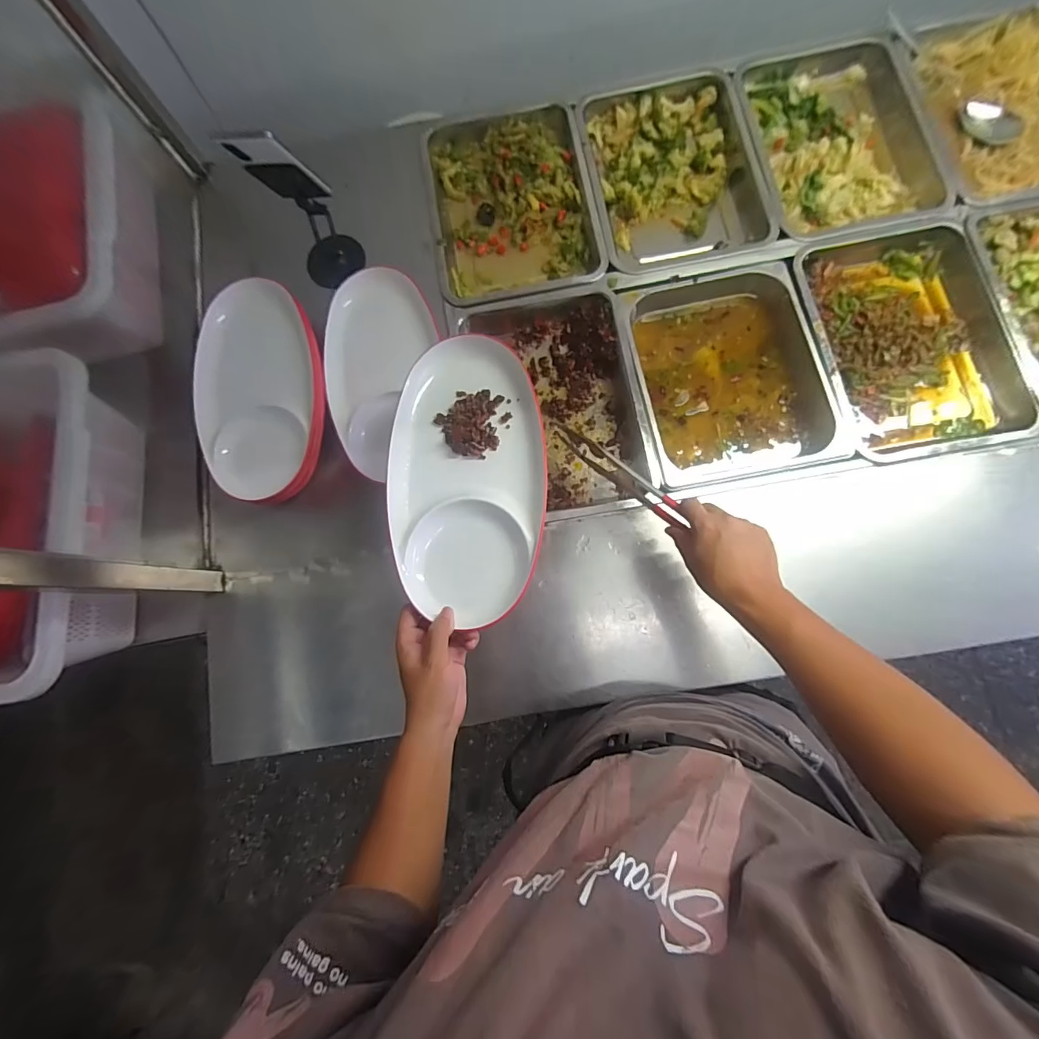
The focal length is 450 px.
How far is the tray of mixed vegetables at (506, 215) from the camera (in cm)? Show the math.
Edge pixels: (495, 116), (529, 291)
Physical span ≈ 29.6 cm
Span in the image = √((529 - 495)² + (291 - 116)²) = 178 px
Distance from the camera = focal length · physical span / span in the image = 450 · 29.6 / 178 = 74.8 cm
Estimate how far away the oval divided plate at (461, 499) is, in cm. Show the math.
Edge pixels: (467, 334), (467, 630)
Physical span ≈ 33.9 cm
Span in the image = 630 - 334 = 296 px
Distance from the camera = focal length · physical span / span in the image = 450 · 33.9 / 296 = 51.5 cm
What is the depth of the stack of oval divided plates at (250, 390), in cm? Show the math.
Edge pixels: (259, 278), (259, 503)
Physical span ≈ 32.7 cm
Span in the image = 503 - 278 = 225 px
Distance from the camera = focal length · physical span / span in the image = 450 · 32.7 / 225 = 65.4 cm
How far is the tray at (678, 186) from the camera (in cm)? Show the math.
Edge pixels: (651, 84), (692, 263)
Physical span ≈ 30.4 cm
Span in the image = √((692 - 651)² + (263 - 84)²) = 184 px
Distance from the camera = focal length · physical span / span in the image = 450 · 30.4 / 184 = 74.3 cm
